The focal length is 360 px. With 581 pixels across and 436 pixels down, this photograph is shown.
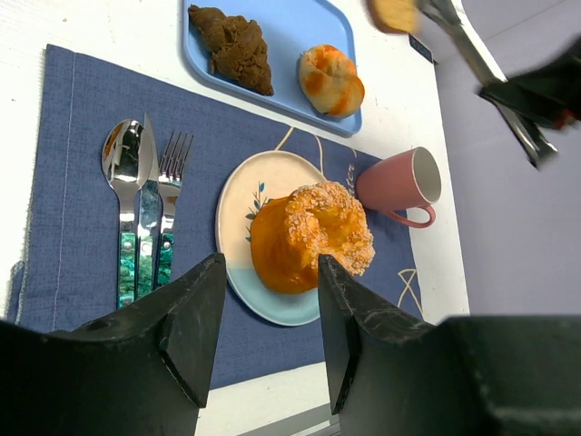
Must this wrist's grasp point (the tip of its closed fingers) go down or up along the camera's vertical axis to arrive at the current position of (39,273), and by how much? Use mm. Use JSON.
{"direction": "down", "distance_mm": 22}

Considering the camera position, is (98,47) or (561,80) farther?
(561,80)

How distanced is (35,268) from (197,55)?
27.0cm

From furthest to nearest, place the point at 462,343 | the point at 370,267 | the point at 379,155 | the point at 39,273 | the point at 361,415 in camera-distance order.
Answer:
the point at 379,155, the point at 370,267, the point at 39,273, the point at 361,415, the point at 462,343

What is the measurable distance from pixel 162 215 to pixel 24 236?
107 mm

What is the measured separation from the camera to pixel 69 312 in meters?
0.269

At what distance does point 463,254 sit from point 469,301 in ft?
0.347

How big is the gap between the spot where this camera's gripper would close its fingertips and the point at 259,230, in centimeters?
23.4

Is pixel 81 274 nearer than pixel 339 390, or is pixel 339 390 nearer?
pixel 339 390

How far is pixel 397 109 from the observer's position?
0.692 m

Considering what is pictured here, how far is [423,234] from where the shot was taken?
2.187 feet

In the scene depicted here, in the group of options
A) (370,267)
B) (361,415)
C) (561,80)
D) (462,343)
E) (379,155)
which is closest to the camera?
(462,343)

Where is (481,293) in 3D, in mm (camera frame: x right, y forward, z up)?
(442, 789, -161)

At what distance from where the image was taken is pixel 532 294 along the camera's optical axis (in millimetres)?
721

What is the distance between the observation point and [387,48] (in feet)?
2.326

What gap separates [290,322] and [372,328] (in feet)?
1.132

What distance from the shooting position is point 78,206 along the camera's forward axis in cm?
28.5

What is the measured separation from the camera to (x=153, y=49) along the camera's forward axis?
36.1cm

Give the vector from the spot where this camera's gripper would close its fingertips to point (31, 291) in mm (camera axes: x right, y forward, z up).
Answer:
(-176, 104, -33)

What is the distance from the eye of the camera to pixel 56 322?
0.862 ft

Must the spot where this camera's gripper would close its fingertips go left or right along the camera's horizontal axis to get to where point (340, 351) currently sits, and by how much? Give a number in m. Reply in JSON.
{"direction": "right", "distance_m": 0.020}

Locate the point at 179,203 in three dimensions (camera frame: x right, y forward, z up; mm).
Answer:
(-101, 346, 17)

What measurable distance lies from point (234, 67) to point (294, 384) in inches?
14.41

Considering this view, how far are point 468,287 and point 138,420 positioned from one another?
0.876 meters

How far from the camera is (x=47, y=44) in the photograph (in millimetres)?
290

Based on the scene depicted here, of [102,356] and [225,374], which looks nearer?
[102,356]

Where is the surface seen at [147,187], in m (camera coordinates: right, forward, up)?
(-0.125, 0.326, 0.031)
